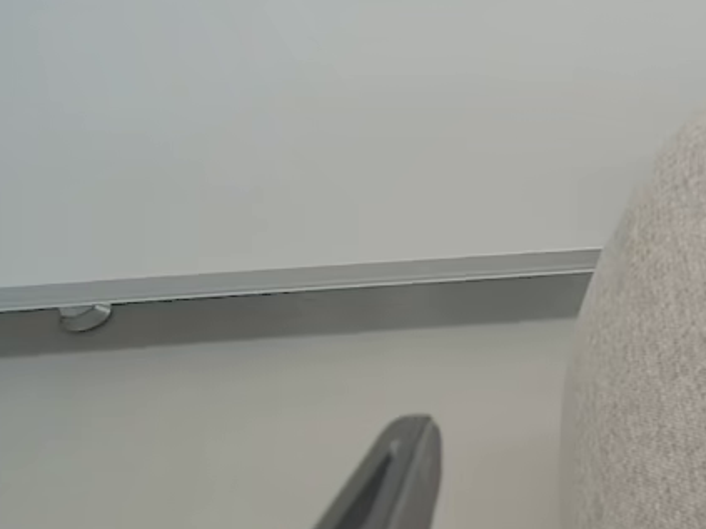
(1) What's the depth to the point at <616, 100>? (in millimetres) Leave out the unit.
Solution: 503
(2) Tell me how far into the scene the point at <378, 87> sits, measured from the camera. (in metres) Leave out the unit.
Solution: 0.520
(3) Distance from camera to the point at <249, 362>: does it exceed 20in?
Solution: yes
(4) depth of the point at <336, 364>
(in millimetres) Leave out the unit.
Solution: 637
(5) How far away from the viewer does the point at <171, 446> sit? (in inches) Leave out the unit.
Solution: 23.7
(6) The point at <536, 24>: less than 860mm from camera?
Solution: yes
